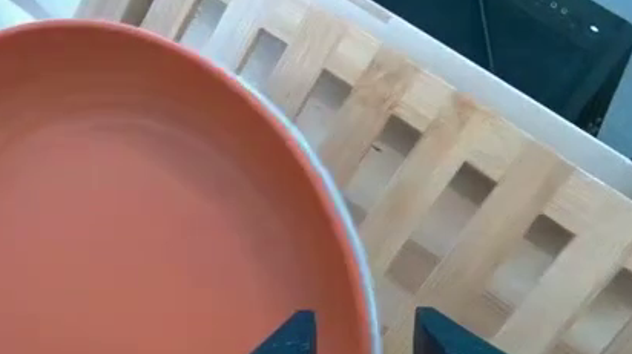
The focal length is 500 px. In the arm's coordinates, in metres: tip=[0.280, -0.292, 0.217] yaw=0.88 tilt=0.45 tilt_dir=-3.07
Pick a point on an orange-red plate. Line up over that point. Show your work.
Orange-red plate: pixel (97, 232)
Where the gripper would land: (382, 317)
Gap right in the picture: about -0.105 m
Gap up in the picture: about 0.021 m
Picture right, in the arm's axes = (cos(yaw), sin(yaw)) = (cos(0.88), sin(0.88)) = (0.637, 0.771)
Picture up, in the arm's axes = (-sin(yaw), cos(yaw)) = (-0.771, 0.637)
Move = gap right * picture right + gap up * picture up = -0.105 * (0.637, 0.771) + 0.021 * (-0.771, 0.637) = (-0.083, -0.068) m
Goal = tip + move = (0.280, -0.292) + (-0.083, -0.068) = (0.197, -0.360) m
Distance to move = sqrt((-0.083)^2 + (-0.068)^2) = 0.107 m
Lined up already (within 0.02 m)? 0.107 >= 0.02, so no
